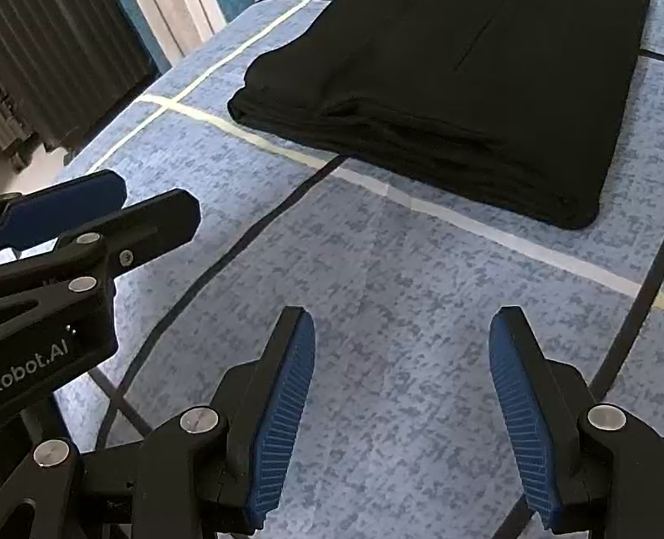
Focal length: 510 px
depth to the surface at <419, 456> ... 16 centimeters
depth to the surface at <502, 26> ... 25 centimeters
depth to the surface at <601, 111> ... 19 centimeters
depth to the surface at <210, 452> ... 8 centimeters
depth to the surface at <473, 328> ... 18 centimeters
